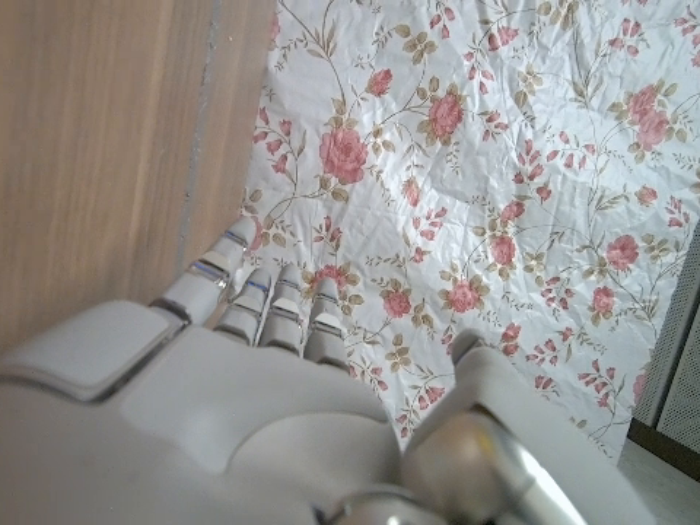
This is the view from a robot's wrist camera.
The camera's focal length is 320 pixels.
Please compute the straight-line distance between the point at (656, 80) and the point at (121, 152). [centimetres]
81 cm
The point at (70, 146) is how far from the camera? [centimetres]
11 cm
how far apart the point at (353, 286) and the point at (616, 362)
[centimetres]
52 cm
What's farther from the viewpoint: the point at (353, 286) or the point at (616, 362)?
the point at (616, 362)
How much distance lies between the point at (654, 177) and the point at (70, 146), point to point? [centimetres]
83 cm
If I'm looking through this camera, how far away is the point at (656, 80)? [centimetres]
62 cm
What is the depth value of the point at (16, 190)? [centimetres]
9 cm
